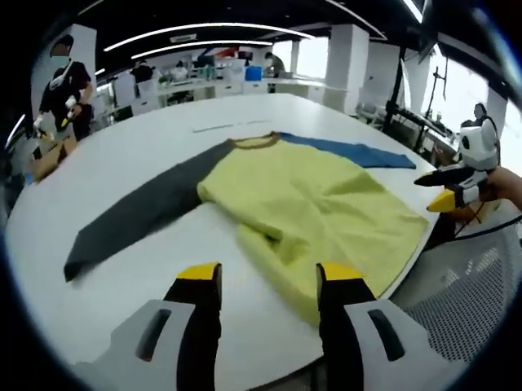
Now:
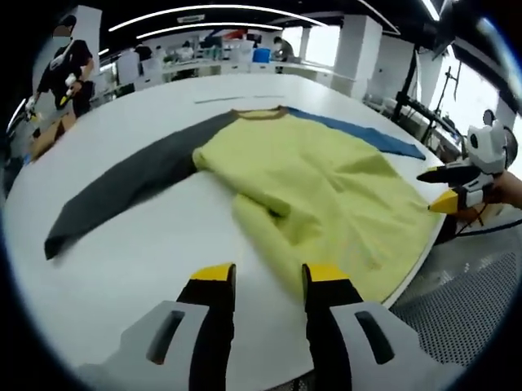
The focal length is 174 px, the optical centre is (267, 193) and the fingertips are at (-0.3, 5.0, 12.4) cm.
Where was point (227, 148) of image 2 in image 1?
[227, 180]
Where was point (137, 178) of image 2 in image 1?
[148, 210]
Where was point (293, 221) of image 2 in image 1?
[285, 244]
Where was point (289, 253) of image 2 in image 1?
[284, 273]
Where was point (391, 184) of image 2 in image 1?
[378, 200]
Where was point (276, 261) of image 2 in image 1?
[274, 281]
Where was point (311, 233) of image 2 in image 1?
[300, 252]
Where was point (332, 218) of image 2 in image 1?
[319, 239]
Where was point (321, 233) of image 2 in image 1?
[309, 252]
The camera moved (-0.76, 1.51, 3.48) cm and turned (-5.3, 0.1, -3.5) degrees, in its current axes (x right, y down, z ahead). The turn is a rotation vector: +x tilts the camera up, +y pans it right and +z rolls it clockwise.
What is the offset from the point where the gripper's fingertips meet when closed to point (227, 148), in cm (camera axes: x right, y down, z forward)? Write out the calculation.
Same point in image 1: (227, 180)
Lens distortion: too large to triangulate
Estimated depth ~ 25.3 cm
Right of the camera ~ -6.1 cm
Down from the camera ~ -6.8 cm
Offset = (right, down, depth) - fingertips = (-6.1, -6.8, 25.3) - (-0.3, 5.0, 12.4) = (-5.8, -11.8, 12.9) cm
Is that point where the fingertips would close? no
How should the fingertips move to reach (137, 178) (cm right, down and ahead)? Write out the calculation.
Same point in image 1: (148, 210)
Lens distortion: too large to triangulate
Estimated depth ~ 18.9 cm
Right of the camera ~ -18.0 cm
Down from the camera ~ -2.0 cm
Offset = (right, down, depth) - fingertips = (-18.0, -2.0, 18.9) - (-0.3, 5.0, 12.4) = (-17.7, -7.0, 6.5) cm
Is that point where the fingertips would close? no
